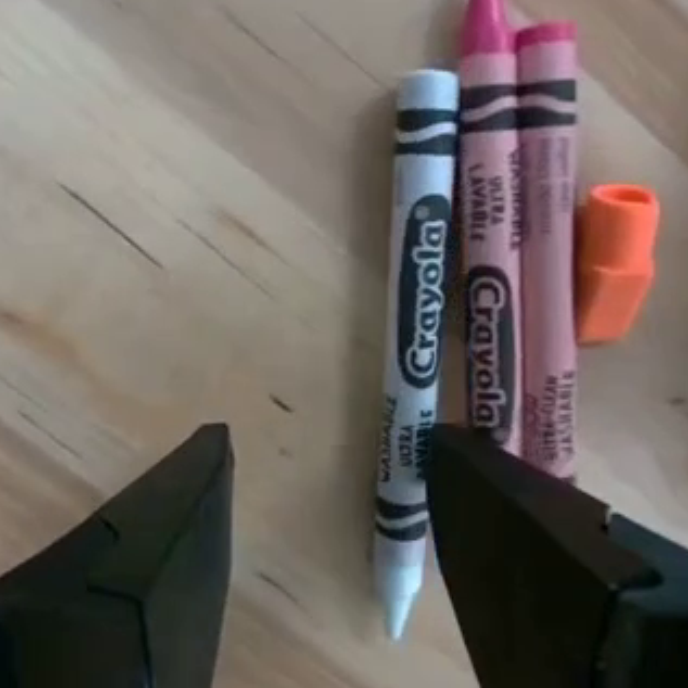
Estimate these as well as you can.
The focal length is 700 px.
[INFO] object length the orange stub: 2.4 cm.
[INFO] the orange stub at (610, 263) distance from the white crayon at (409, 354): 3.3 cm.
